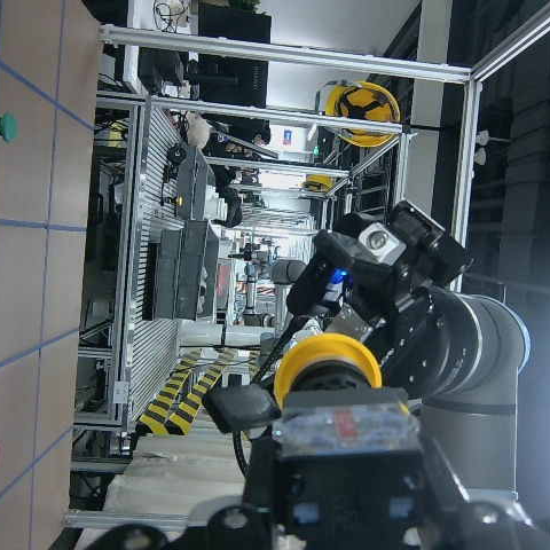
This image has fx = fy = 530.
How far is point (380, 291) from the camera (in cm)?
28.2
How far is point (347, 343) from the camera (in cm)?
18.8
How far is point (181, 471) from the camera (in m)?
2.085
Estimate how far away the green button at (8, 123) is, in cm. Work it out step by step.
True size ≈ 3.8 cm
Edges: (8, 112), (8, 141)
Size in pixels = 141 − 112 = 29 px
Distance = focal length × true size ÷ size in pixels = 530 × 3.8 ÷ 29 = 69.4 cm
